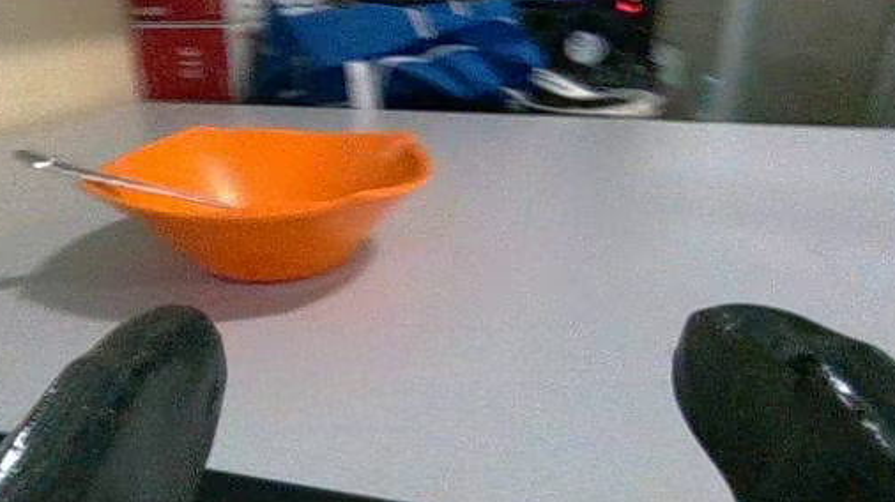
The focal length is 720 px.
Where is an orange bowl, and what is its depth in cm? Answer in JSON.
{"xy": [275, 195], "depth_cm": 45.8}
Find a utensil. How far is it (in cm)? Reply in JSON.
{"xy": [98, 177], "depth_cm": 37.0}
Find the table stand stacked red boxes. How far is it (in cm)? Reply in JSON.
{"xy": [198, 36], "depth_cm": 95.5}
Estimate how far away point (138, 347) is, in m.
0.078
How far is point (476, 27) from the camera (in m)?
0.887
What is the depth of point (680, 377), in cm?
10.0
